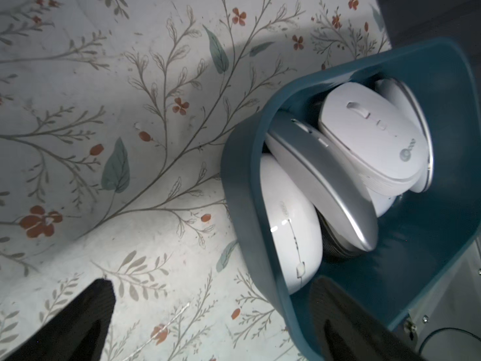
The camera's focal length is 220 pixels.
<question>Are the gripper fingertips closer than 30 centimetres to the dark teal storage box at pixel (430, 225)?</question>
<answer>Yes</answer>
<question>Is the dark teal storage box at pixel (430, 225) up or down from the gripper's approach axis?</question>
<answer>Down</answer>
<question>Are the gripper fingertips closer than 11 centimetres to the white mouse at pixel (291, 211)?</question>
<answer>Yes</answer>
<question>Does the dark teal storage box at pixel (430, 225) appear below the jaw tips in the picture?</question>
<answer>No</answer>
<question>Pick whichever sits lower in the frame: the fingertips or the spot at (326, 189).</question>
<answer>The fingertips</answer>
